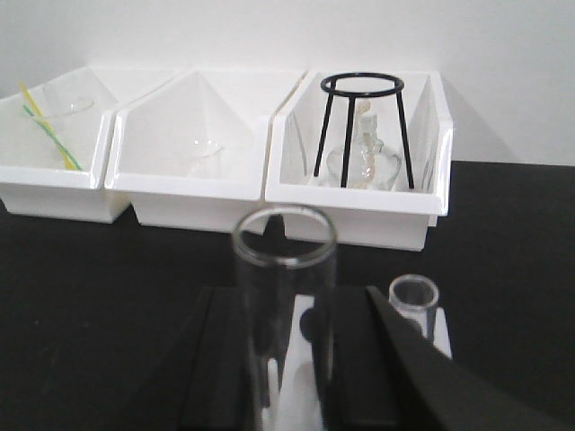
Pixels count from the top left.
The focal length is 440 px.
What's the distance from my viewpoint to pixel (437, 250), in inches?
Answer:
16.0 inches
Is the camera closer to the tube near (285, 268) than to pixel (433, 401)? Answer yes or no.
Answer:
no
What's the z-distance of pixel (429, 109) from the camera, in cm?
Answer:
46.0 centimetres
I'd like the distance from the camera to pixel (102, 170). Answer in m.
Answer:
0.427 metres
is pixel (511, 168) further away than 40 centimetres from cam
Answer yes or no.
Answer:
yes
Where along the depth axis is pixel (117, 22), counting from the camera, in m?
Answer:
0.583 metres
